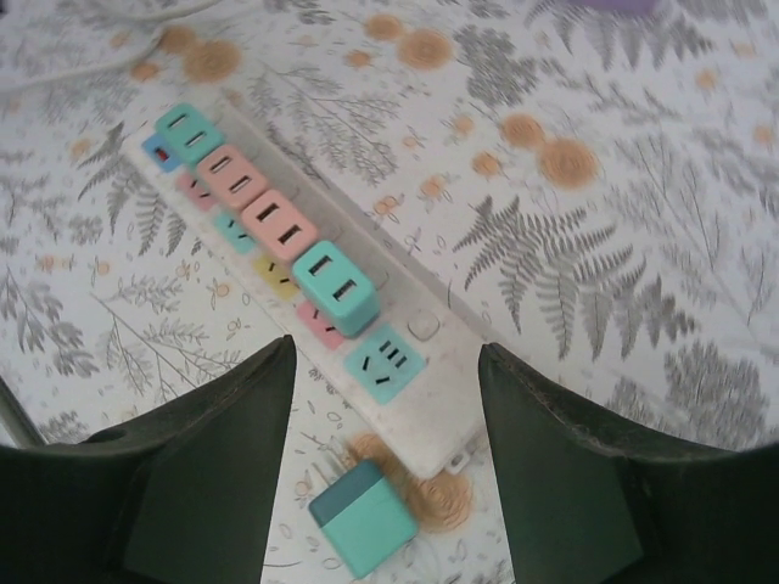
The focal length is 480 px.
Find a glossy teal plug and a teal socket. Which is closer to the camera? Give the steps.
Glossy teal plug: at (185, 128), depth ~ 27.2 cm
Teal socket: at (360, 514), depth ~ 24.4 cm
Compare the depths: 24.4 < 27.2
Answer: teal socket
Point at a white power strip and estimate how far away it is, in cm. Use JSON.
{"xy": [429, 425], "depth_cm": 25.3}
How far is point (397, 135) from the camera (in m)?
0.354
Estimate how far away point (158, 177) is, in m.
0.316
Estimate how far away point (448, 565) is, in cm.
25.8
